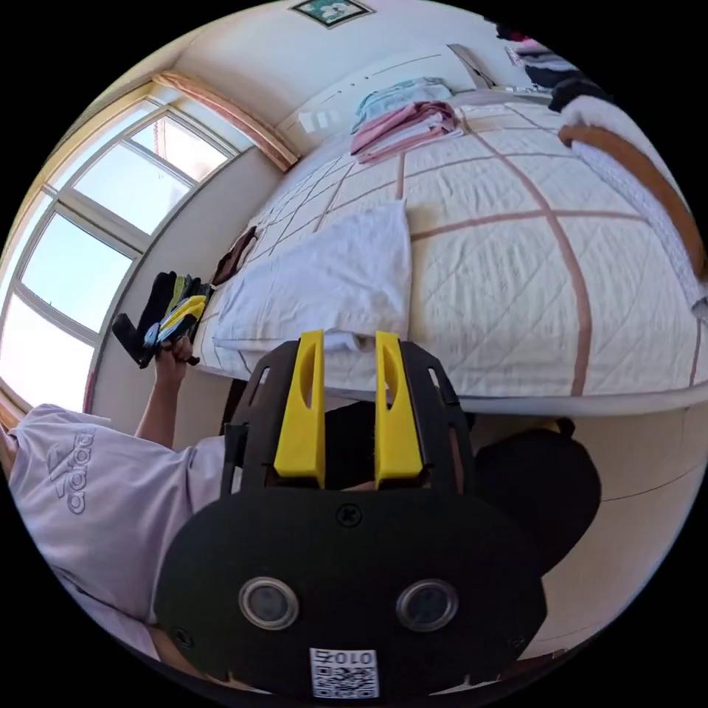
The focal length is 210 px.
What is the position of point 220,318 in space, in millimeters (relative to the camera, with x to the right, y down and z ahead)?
(-387, -123, 518)

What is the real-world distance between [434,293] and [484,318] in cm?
5.2

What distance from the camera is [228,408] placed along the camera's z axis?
53.68 inches

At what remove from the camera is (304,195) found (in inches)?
23.52

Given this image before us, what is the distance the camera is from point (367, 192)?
1.058 ft

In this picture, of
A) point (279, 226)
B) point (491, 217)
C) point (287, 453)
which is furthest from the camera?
point (279, 226)

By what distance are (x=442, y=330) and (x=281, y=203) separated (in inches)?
41.20

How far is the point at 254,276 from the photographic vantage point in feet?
1.506

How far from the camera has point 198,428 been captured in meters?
1.190

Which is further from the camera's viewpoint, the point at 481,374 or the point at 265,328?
the point at 265,328

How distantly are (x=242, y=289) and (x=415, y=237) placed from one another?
456mm

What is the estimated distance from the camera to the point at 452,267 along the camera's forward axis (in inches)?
6.79

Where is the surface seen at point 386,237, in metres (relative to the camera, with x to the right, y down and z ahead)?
(0.039, -0.147, 0.222)

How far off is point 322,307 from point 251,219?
4.935 ft

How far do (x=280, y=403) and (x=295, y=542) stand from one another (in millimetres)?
51

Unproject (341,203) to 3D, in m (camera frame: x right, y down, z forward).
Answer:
(-0.027, -0.332, 0.365)

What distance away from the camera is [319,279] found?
0.926 ft

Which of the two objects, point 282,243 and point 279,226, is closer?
point 282,243

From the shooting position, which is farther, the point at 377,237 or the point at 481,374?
the point at 377,237

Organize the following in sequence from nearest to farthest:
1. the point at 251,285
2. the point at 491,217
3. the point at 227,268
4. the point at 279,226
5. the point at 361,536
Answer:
1. the point at 361,536
2. the point at 491,217
3. the point at 251,285
4. the point at 279,226
5. the point at 227,268

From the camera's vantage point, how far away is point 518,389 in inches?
5.91

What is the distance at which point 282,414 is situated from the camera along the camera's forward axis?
75 mm

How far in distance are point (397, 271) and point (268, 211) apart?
1130 millimetres
